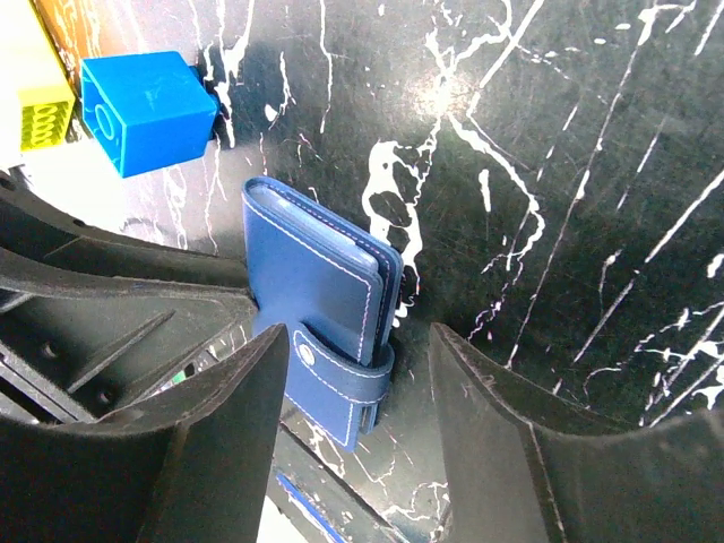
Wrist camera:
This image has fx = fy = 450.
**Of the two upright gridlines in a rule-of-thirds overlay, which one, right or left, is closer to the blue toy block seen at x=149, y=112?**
left

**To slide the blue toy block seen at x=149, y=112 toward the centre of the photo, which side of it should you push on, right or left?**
left

